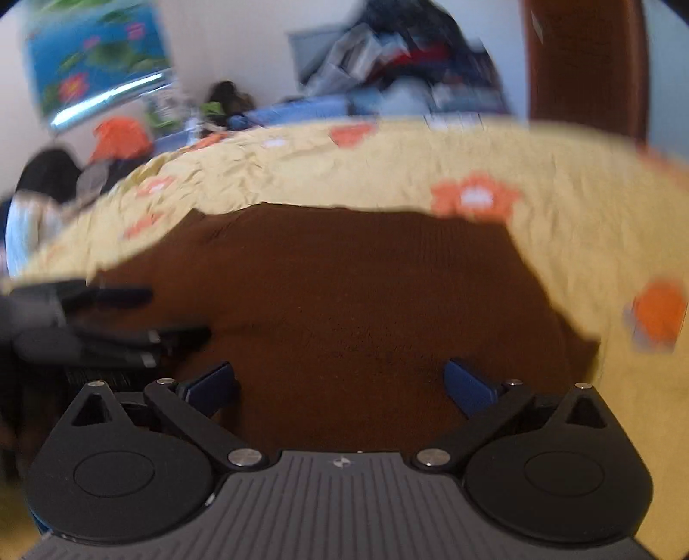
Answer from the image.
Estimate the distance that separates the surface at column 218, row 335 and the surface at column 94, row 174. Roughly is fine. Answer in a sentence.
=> I get 40 in.
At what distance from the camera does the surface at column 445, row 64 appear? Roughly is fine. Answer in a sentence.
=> It's roughly 58 in from the lens.
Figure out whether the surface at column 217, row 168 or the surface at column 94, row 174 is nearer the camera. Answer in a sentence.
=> The surface at column 217, row 168 is the nearer one.
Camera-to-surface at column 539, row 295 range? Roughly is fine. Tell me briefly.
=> Close to 6 in.
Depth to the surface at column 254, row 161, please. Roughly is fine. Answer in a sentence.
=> I'd say 19 in.
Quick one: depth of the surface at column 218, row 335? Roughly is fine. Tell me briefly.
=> 7 in from the camera.
